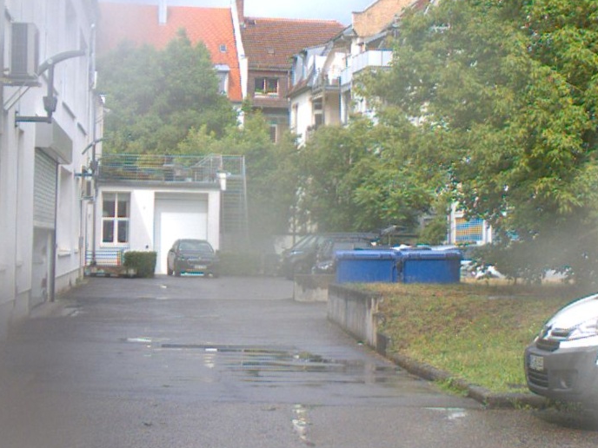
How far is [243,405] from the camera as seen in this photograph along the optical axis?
41.9 ft

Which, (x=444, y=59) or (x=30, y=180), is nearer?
(x=444, y=59)

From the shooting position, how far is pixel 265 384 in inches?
578

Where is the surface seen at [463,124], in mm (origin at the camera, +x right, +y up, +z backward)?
(2759, 1595, -23663)

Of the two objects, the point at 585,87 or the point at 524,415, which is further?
the point at 585,87

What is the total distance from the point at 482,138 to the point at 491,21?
3.28 m

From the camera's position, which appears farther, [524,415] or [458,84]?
[458,84]

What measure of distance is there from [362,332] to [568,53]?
5.52 metres

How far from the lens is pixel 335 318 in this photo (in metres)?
26.6

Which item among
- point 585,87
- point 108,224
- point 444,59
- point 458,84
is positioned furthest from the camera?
point 108,224

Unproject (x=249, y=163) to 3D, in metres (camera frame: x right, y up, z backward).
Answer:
(-2.64, 3.06, -74.88)

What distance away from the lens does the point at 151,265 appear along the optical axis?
53201 millimetres

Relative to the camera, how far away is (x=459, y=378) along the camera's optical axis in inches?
615

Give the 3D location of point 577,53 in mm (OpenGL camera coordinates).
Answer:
(4061, 2377, -20597)

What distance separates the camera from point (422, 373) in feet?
58.0

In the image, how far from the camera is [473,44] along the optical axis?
80.0 feet

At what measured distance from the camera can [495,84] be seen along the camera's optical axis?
21.9 m

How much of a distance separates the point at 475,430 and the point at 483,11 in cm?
1523

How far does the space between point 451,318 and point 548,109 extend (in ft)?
10.9

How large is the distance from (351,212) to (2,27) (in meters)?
51.7

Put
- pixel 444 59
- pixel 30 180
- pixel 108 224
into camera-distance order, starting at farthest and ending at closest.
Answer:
pixel 108 224 → pixel 30 180 → pixel 444 59

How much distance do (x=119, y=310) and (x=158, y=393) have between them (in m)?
16.5

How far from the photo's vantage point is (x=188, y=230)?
6409cm
